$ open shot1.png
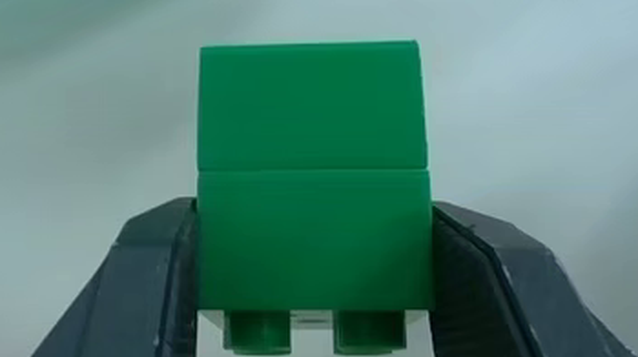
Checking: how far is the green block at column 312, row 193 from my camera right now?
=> 9.3 centimeters
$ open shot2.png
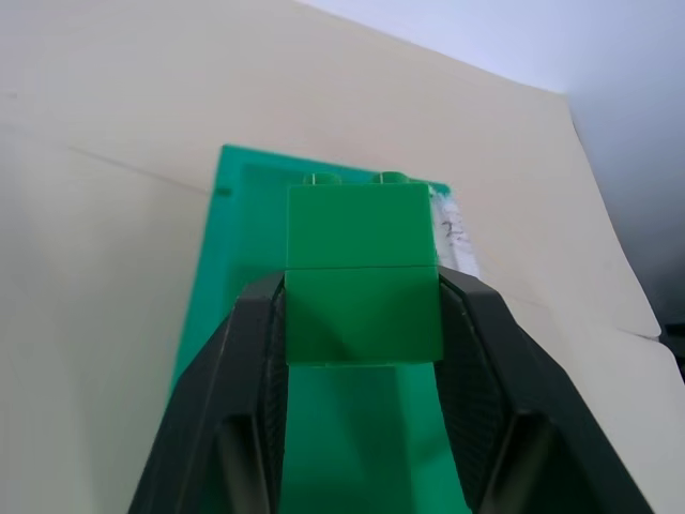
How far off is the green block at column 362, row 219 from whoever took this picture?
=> 8.8 centimeters
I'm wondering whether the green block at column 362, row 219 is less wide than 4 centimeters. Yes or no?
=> yes
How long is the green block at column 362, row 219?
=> 3.0 centimeters
